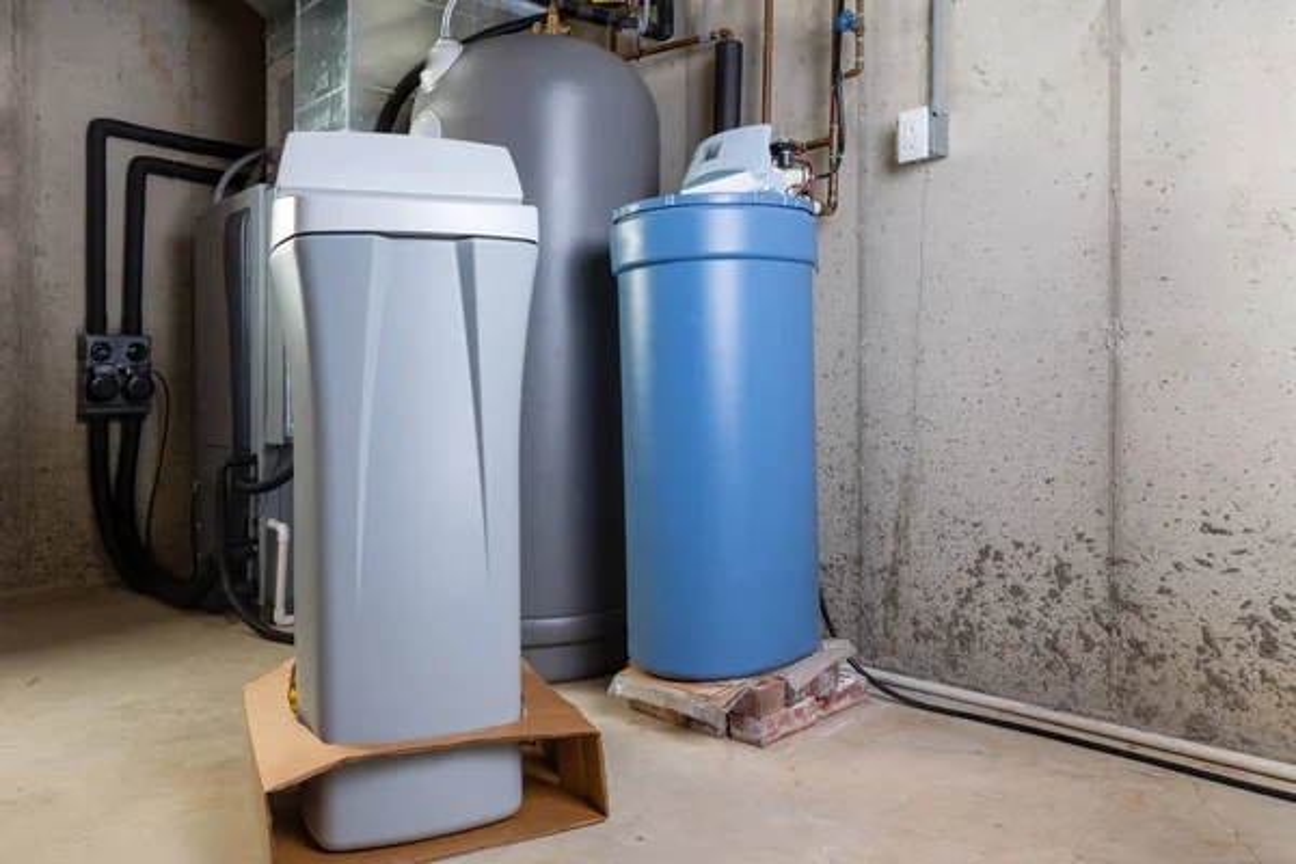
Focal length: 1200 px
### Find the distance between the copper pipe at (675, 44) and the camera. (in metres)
Looking through the camera, the copper pipe at (675, 44) is about 2.995 m away.

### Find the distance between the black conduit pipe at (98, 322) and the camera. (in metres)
Looking through the camera, the black conduit pipe at (98, 322) is about 3.673 m away.

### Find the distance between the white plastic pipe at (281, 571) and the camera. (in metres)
Looking through the camera, the white plastic pipe at (281, 571) is about 3.073 m away.

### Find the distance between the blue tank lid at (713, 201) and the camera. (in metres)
Looking through the camera, the blue tank lid at (713, 201) is about 2.346 m away.

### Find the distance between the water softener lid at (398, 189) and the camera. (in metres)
Looking through the camera, the water softener lid at (398, 189) is about 1.899 m away.

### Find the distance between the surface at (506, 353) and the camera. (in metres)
Looking through the camera, the surface at (506, 353) is about 1.972 m away.

